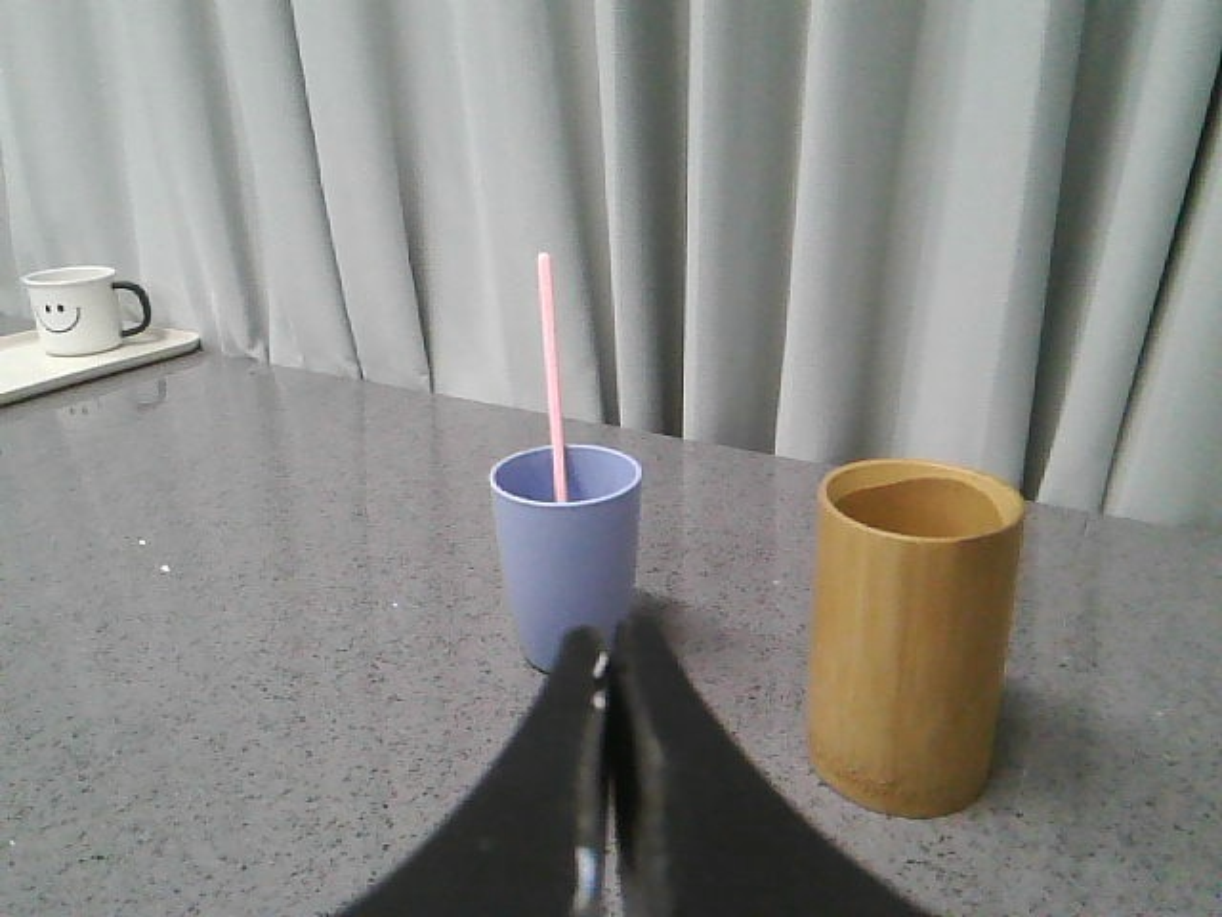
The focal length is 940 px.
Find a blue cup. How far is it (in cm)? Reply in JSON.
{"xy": [566, 553], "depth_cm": 44.9}
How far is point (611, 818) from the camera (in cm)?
8.7
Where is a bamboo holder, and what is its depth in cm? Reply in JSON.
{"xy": [898, 583], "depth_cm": 35.5}
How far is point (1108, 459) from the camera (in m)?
0.654
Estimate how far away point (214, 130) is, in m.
0.989
